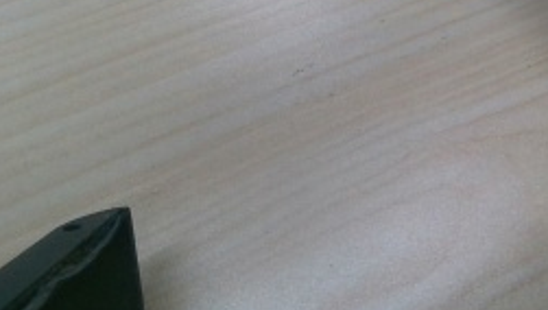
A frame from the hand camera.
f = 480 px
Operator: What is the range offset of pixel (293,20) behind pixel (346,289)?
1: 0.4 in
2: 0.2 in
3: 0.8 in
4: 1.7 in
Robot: 4
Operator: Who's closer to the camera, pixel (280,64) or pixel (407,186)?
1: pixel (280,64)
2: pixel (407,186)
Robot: 2
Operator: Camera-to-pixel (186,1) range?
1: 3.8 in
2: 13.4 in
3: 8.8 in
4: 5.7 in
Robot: 4
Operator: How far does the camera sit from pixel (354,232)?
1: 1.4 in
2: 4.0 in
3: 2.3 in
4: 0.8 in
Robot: 2
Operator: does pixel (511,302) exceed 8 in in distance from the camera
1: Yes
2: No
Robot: 2
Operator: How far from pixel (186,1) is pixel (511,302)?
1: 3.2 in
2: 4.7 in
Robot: 2
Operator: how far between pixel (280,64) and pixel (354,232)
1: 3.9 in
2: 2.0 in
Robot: 2
